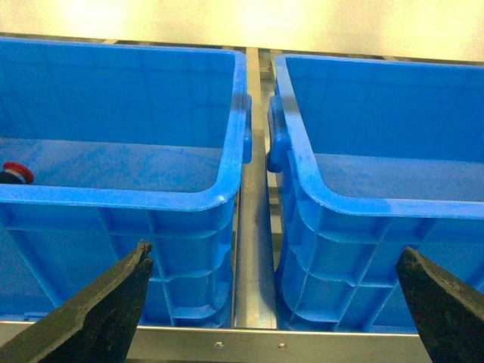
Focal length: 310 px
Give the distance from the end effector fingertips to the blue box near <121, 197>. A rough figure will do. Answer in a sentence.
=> The blue box near <121, 197> sits 0.11 meters from the gripper's fingertips.
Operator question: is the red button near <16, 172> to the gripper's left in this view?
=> yes
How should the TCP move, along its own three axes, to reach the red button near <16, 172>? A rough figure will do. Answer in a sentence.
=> The fingertips will meet the red button near <16, 172> after a gripper-frame move of 0.31 meters left, 0.11 meters down and 0.27 meters forward.
